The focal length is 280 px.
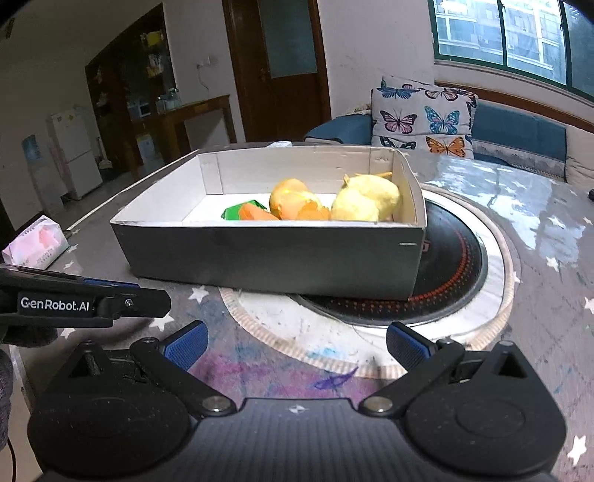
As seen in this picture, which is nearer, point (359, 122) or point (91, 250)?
point (91, 250)

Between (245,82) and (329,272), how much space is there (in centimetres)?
246.9

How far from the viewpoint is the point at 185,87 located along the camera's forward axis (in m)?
2.285

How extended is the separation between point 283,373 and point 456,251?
0.209 metres

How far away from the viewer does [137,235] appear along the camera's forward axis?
223mm

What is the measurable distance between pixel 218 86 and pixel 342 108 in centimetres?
123.2

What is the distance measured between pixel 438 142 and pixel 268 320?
151.1cm

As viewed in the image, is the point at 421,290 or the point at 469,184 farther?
the point at 469,184

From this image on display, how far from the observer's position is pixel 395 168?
0.300 metres

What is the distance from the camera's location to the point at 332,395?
0.154m

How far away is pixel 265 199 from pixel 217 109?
7.887 feet

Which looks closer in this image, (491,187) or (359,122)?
(491,187)

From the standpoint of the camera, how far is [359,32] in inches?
56.13

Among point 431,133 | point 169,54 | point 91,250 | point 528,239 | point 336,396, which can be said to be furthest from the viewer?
point 169,54

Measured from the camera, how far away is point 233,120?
2342 mm

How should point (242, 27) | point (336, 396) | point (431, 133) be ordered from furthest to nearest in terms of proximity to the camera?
point (242, 27) > point (431, 133) > point (336, 396)

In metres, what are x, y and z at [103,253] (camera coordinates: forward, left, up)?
(0.332, 0.284, 0.004)

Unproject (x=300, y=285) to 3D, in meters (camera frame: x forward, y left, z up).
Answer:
(0.220, -0.003, -0.023)

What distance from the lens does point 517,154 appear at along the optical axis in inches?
48.61

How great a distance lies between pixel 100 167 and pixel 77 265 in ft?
14.398

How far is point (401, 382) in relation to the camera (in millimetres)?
65

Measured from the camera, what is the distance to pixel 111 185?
125.96 inches

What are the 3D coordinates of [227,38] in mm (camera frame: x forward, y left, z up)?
(1812, 615, 1937)
